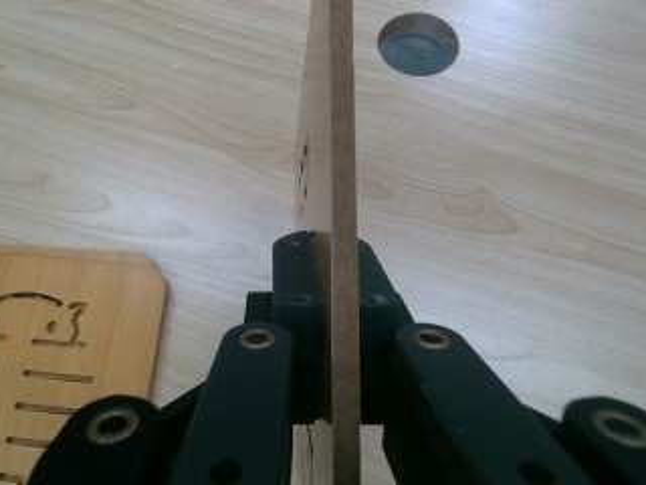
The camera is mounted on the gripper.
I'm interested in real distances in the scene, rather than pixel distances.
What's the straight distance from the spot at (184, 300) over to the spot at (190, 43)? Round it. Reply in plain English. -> The direct distance between the spot at (184, 300) and the spot at (190, 43) works out to 17 centimetres.
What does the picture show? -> A black gripper holds a thin brown board over a light wood-grain table with a round hole in it, and a wooden piece with cut-out slots lies to the left.
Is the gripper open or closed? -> The gripper is closed on a thin brown board.
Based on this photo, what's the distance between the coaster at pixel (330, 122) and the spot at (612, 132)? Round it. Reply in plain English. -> The 3D distance between the coaster at pixel (330, 122) and the spot at (612, 132) comes to 24 centimetres.
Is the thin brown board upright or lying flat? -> upright, on its edge
